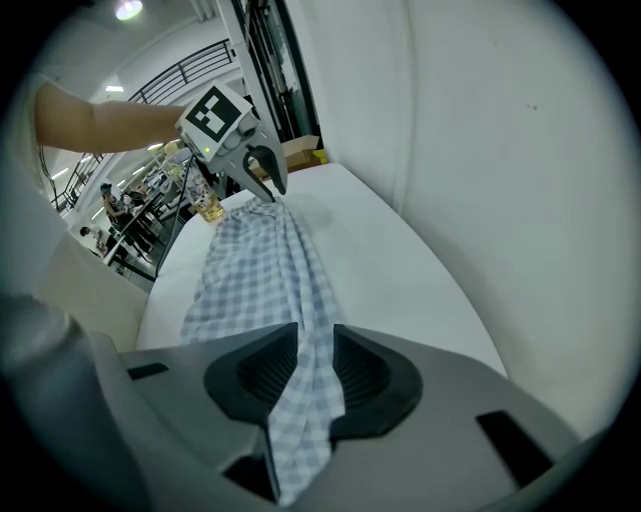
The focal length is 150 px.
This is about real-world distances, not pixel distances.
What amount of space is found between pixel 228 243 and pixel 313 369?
26.8cm

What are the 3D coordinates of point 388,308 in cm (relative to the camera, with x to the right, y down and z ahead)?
(8.1, 6.5, 15.9)

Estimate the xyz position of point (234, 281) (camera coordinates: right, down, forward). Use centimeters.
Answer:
(-13.1, 4.6, 22.0)

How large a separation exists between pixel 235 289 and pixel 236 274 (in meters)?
0.028

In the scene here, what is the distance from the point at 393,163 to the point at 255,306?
0.363 meters

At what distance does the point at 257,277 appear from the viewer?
0.218 m

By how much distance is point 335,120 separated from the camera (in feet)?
1.192

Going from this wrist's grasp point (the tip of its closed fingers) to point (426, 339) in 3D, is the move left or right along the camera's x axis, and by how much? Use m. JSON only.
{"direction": "right", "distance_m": 0.122}

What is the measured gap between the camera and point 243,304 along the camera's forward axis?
7.59 inches

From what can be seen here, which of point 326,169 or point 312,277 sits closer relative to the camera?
point 312,277

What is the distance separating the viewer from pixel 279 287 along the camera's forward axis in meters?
0.200

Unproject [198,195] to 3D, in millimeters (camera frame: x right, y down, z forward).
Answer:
(-327, -157, 338)

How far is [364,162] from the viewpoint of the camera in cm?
36.2

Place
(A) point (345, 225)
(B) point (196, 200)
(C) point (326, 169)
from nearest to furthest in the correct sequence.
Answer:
1. (A) point (345, 225)
2. (B) point (196, 200)
3. (C) point (326, 169)

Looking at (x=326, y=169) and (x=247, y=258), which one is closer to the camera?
(x=247, y=258)

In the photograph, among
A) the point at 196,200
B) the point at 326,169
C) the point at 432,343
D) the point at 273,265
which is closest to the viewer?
the point at 432,343

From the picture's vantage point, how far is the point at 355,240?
0.234m

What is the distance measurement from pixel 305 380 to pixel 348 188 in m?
0.365

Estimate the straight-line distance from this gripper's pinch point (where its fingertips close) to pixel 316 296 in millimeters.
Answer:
77

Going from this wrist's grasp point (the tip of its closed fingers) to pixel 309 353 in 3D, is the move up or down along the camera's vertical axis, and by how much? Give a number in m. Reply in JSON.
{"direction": "down", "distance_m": 0.054}

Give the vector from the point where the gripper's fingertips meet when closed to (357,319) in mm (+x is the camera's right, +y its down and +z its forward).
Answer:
(51, 23, 52)

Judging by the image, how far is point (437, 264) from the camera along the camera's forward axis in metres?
0.178

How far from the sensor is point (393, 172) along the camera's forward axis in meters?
0.284

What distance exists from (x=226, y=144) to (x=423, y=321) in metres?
0.329

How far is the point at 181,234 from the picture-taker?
414 mm

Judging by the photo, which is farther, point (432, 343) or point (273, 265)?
point (273, 265)

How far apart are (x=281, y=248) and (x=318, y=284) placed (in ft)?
0.304
